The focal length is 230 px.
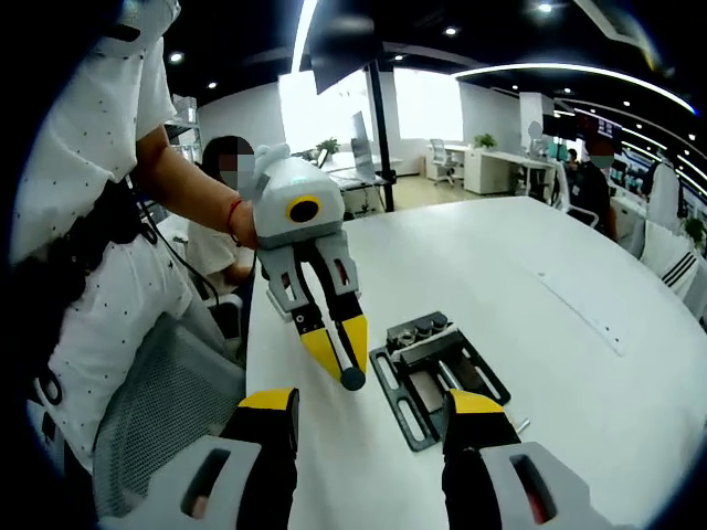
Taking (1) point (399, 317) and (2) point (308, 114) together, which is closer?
(1) point (399, 317)

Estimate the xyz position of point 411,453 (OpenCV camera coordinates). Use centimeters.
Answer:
(5.2, 18.6, 19.6)

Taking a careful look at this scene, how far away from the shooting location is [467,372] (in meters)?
0.239

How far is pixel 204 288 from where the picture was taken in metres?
0.849

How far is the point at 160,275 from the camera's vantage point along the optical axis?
0.208 metres

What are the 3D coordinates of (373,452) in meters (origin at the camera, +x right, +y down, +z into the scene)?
(0.013, 0.187, 0.203)

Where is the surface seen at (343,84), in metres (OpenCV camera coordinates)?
(-0.300, -3.037, 2.729)

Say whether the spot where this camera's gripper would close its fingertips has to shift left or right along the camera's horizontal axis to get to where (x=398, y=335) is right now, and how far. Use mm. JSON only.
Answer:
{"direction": "right", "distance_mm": 40}

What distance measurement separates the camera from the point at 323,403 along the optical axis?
0.852ft

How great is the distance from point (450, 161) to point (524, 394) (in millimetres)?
3778

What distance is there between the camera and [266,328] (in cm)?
37.9

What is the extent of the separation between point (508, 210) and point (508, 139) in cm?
458.7

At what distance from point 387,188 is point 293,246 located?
752 millimetres

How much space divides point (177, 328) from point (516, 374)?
0.455 m

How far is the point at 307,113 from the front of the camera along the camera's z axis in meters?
2.934

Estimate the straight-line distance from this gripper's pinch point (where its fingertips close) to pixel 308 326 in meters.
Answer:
0.078

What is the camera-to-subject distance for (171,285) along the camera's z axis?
0.235 metres

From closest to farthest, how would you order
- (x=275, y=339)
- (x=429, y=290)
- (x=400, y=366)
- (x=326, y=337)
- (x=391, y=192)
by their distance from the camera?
1. (x=326, y=337)
2. (x=400, y=366)
3. (x=275, y=339)
4. (x=429, y=290)
5. (x=391, y=192)

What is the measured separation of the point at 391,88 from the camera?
3.020m

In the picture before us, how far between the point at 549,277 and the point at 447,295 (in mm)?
249

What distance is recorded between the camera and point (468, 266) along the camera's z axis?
455 mm

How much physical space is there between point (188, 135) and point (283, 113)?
153.9cm

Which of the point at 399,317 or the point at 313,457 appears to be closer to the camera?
the point at 313,457

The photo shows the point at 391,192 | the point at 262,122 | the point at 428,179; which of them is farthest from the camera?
the point at 428,179

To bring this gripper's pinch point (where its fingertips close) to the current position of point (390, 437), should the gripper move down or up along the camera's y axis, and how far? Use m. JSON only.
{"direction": "down", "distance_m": 0.114}

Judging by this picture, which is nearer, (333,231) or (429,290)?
(333,231)

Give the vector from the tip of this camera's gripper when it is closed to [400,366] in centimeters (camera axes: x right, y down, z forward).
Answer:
(4.2, 4.3, 14.1)
